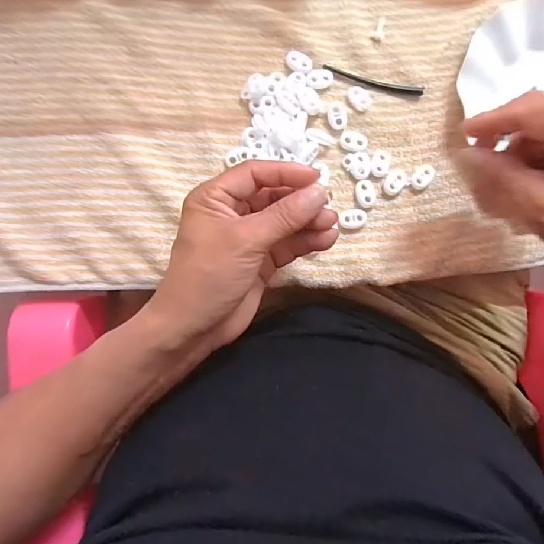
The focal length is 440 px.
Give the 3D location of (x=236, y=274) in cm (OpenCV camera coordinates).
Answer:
(-2.0, 0.0, 25.3)

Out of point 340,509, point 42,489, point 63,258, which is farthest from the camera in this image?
point 63,258

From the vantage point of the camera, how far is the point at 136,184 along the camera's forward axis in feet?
1.12

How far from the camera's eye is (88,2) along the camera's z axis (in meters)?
0.35

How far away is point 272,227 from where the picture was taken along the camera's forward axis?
26.1 cm

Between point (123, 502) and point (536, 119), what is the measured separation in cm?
32.2

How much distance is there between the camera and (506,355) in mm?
389

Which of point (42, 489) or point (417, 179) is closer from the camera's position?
point (42, 489)

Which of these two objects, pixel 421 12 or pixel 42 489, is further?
pixel 421 12

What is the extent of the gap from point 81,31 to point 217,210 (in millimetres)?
220

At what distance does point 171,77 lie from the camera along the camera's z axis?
352 millimetres

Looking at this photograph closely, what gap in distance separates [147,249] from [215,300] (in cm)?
11.1

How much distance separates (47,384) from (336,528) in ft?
0.63

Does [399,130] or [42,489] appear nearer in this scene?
[42,489]

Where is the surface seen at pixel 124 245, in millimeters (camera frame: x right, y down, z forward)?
(-114, -22, 341)

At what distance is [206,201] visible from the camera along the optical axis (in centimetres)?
27.4

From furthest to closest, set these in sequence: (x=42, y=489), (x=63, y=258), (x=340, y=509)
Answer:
(x=63, y=258) > (x=42, y=489) > (x=340, y=509)

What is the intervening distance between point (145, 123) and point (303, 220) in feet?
0.56

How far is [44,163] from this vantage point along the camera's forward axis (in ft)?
1.12

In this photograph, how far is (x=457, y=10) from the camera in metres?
0.37

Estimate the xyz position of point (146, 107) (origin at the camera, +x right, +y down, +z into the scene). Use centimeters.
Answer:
(-10.1, -13.5, 35.0)

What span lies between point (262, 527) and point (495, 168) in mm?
246

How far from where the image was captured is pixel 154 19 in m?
0.35
